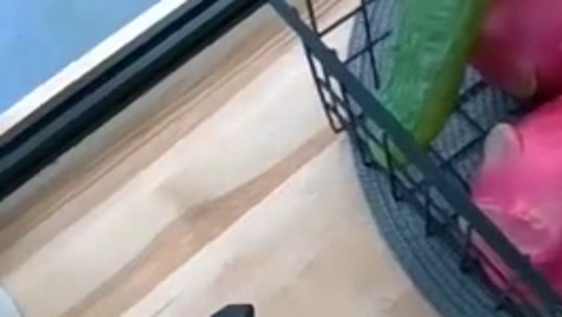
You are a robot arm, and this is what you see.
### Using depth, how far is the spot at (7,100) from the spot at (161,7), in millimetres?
1245

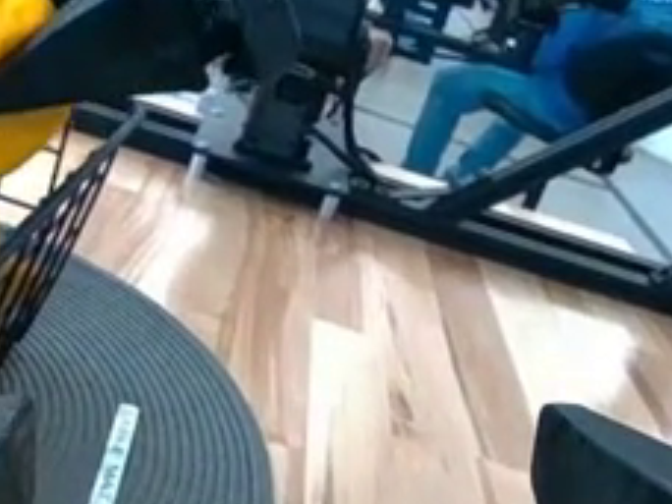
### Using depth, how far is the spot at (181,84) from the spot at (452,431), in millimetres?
256

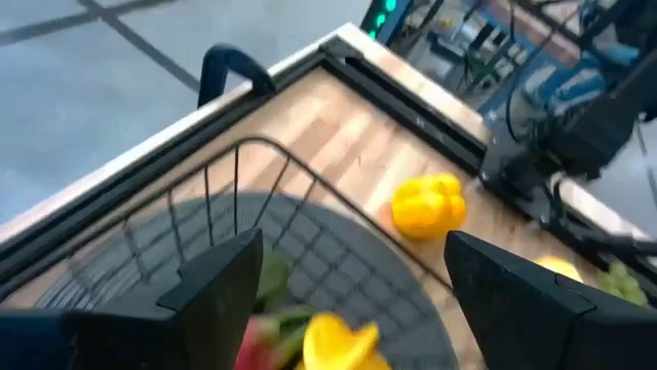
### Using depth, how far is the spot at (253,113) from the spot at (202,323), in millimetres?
394

